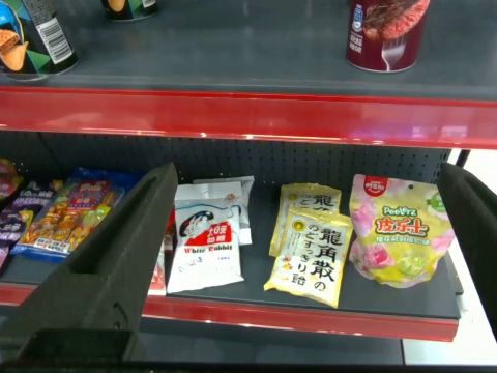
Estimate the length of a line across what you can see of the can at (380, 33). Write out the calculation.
Real size ≈ 5.9 cm
Edges: (350, 31), (421, 37)
Size in the image = √((421 − 350)² + (37 − 31)²) = 71 px
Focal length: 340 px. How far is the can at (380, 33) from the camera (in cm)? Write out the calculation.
Depth = focal length × real size / size in the image = 340 × 5.9 / 71 = 28.3 cm
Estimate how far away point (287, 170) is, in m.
0.78
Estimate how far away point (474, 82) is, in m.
0.29
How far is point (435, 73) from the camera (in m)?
0.30
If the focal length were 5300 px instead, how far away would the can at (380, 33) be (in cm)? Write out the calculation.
Depth = focal length × real size / size in the image = 5300 × 5.9 / 71 = 440.4 cm
